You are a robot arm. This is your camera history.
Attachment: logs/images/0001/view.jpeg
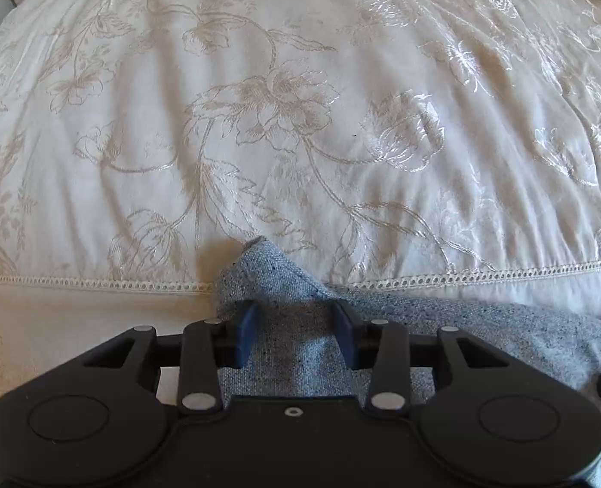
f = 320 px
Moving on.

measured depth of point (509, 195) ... 18 centimetres
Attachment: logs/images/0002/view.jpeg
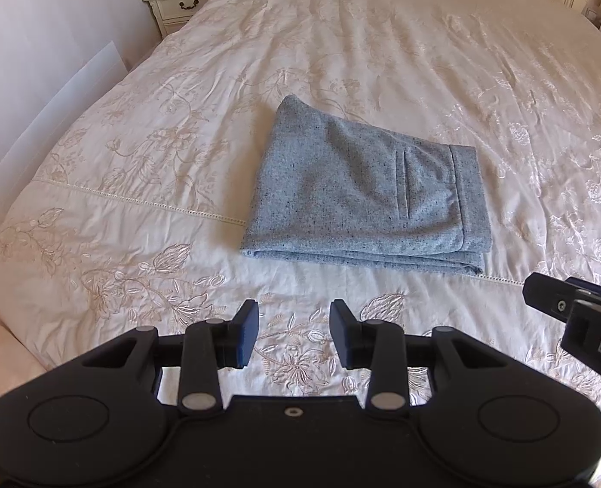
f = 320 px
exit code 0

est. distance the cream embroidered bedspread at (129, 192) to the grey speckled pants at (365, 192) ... 35 centimetres
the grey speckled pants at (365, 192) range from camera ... 38 centimetres
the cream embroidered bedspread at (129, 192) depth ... 44 centimetres
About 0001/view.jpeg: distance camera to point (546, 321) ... 15 centimetres
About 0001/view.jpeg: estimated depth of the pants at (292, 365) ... 14 centimetres
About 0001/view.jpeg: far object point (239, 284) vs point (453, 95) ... point (453, 95)
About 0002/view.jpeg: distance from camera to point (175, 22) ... 139 centimetres
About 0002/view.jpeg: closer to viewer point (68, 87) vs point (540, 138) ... point (540, 138)
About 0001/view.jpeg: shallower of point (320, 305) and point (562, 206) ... point (320, 305)
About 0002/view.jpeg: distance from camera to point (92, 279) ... 38 centimetres
